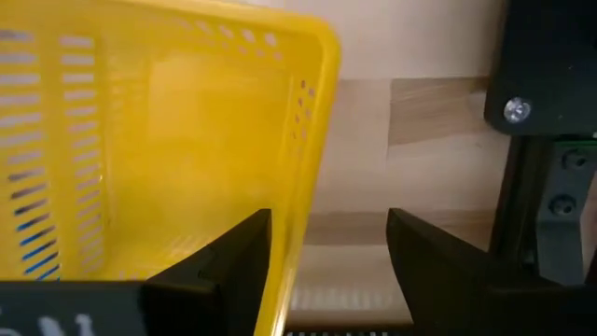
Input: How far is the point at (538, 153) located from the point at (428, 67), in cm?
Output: Around 6.1 centimeters.
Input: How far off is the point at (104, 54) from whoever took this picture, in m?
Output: Around 0.125 meters.
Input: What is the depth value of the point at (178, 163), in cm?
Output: Around 14.2 centimeters.
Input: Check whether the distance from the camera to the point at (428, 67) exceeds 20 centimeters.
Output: No.
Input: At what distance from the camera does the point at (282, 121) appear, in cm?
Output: Around 13.2 centimeters.
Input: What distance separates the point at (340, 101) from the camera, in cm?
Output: Around 14.2 centimeters.
